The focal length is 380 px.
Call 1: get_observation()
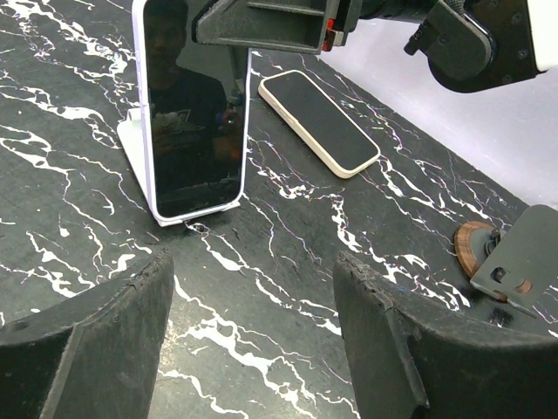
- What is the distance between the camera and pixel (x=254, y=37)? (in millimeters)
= 235
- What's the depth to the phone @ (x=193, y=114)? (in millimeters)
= 246
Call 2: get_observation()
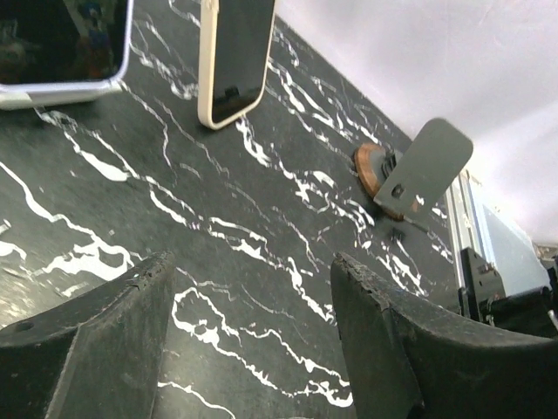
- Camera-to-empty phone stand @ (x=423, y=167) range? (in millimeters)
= 373
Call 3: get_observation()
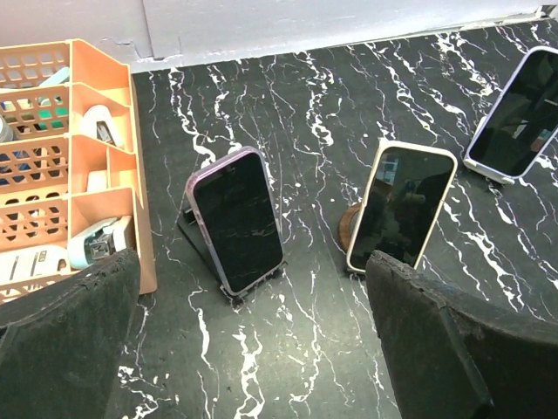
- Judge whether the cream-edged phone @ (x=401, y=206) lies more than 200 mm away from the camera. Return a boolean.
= True
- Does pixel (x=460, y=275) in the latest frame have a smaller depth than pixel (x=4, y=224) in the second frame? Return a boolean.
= False
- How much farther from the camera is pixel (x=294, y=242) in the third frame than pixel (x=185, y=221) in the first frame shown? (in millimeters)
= 150
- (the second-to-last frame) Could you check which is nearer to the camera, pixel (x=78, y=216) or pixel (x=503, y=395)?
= pixel (x=503, y=395)
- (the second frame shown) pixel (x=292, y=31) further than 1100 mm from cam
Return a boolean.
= False
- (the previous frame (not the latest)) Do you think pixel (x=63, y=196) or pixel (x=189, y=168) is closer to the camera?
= pixel (x=63, y=196)
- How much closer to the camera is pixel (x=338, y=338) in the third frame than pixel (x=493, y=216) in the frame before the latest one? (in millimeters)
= 192
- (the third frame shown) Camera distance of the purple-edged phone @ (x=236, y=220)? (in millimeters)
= 347
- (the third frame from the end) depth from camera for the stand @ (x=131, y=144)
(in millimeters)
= 317
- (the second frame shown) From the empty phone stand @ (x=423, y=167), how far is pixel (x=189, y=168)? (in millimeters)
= 236
